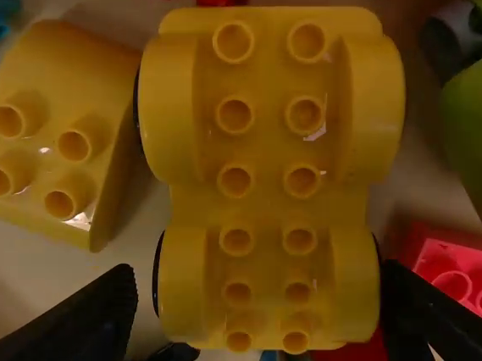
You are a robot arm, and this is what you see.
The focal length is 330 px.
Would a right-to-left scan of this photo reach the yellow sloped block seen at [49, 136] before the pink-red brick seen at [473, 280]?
no
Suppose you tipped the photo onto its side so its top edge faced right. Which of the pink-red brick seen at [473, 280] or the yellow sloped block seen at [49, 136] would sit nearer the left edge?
the pink-red brick
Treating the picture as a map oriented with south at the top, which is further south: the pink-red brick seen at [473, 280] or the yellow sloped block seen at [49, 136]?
the yellow sloped block
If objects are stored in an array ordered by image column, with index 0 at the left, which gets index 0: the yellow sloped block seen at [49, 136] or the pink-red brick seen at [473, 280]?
the yellow sloped block
